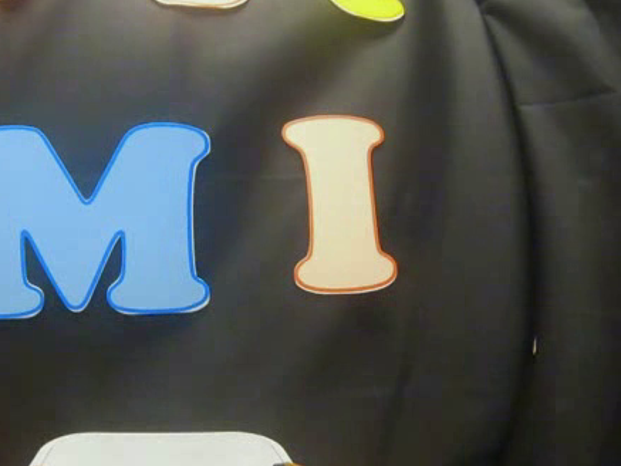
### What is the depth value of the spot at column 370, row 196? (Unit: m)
0.701

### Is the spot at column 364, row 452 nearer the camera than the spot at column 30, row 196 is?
Nope

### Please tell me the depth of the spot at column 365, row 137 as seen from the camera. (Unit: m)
0.712

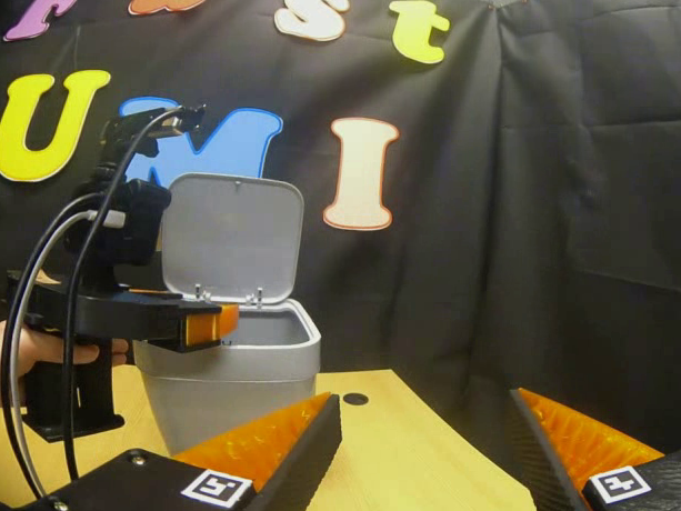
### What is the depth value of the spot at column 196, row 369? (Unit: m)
0.329

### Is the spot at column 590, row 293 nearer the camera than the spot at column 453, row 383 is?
Yep

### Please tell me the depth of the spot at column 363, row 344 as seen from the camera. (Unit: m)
0.884

